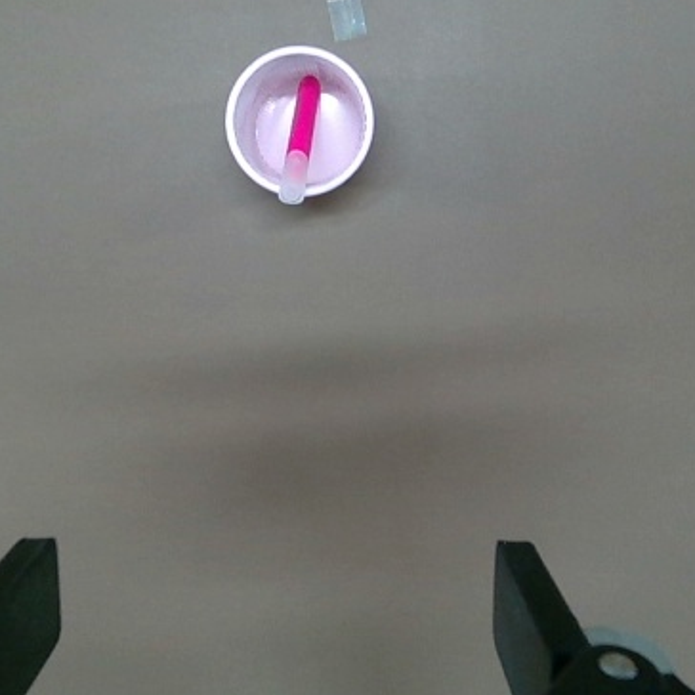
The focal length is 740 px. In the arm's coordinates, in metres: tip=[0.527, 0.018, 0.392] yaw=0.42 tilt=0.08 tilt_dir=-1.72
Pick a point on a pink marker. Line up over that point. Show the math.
Pink marker: at (293, 184)
Spot straight below the gripper: (336, 277)
Error right in the picture ≈ -0.022 m
Error up in the picture ≈ 0.072 m
Picture right, in the arm's axes = (cos(yaw), sin(yaw)) = (cos(0.42), sin(0.42)) = (0.913, 0.408)
Picture up, in the arm's axes = (-sin(yaw), cos(yaw)) = (-0.408, 0.913)
Move = error right × picture right + error up × picture up = -0.022 × (0.913, 0.408) + 0.072 × (-0.408, 0.913) = (-0.049, 0.057) m
Goal = tip + move = (0.527, 0.018) + (-0.049, 0.057) = (0.478, 0.075) m
Length of the move = √((-0.049)² + 0.057²) = 0.075 m
Already lined up (within 0.02 m)? 0.075 ≥ 0.02, so no
